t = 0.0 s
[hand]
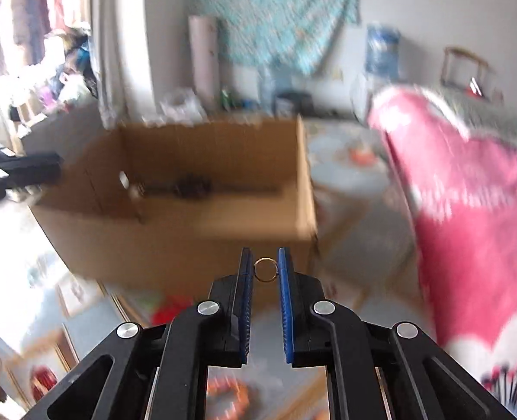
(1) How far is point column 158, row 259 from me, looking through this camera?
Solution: 23.2 cm
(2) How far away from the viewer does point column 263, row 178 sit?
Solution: 42.4 cm
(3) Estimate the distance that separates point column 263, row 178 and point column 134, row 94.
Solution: 174.4 cm
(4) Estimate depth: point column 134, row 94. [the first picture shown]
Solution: 167.3 cm
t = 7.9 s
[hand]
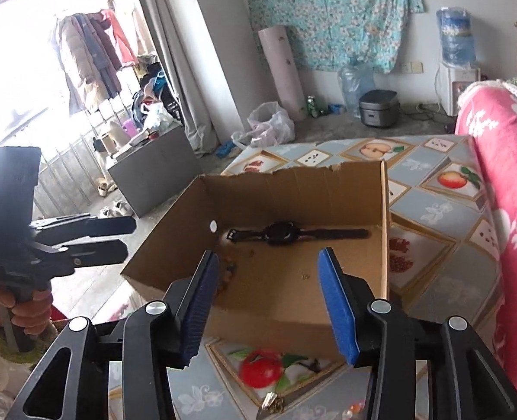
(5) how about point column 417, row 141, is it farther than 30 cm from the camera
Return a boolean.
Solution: true
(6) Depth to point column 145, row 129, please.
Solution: 156.3 cm
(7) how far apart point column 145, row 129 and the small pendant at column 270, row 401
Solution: 168.9 cm
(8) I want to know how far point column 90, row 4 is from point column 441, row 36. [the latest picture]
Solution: 300.3 cm
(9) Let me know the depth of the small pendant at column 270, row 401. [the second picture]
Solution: 23.1 cm
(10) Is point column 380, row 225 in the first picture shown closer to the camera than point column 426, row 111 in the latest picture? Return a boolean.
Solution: true
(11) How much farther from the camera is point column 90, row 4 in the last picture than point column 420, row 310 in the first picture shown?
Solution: 136.4 cm
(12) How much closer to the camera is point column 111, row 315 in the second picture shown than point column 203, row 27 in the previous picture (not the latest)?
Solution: 118.9 cm
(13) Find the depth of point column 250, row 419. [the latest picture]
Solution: 22.0 cm
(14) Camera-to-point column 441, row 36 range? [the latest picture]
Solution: 113.0 cm
